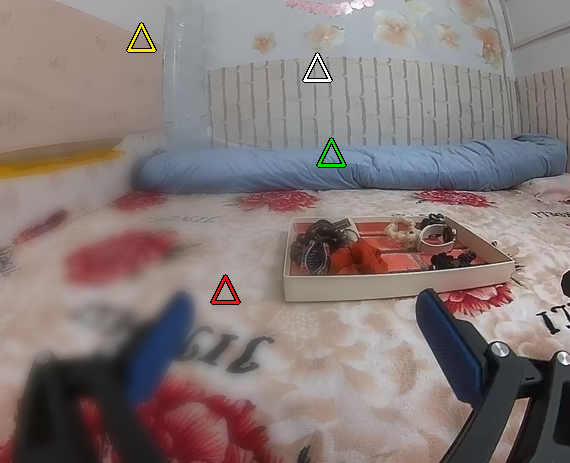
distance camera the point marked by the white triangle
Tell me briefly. Roughly 119.8 cm from the viewpoint.
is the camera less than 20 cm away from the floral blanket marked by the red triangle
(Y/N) N
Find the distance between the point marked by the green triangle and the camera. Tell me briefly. That's 98.6 cm.
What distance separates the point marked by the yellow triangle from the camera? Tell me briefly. Approximately 94.3 cm.
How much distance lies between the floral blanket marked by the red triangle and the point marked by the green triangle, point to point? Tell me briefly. I get 77.8 cm.
